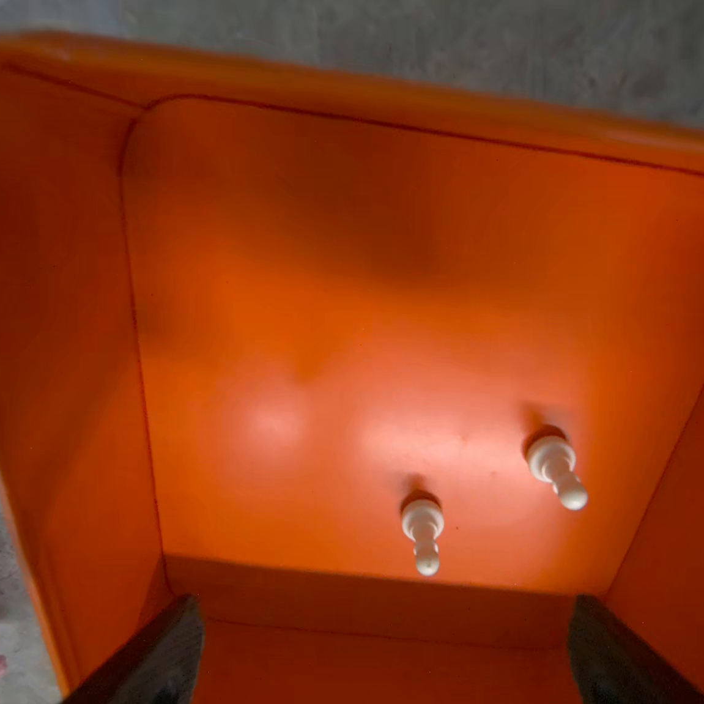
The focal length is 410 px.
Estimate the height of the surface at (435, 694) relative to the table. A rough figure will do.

About 0.02 m

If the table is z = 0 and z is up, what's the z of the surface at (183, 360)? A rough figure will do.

About 0.00 m

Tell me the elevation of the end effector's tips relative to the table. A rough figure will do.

About 0.06 m

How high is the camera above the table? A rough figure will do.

About 0.13 m

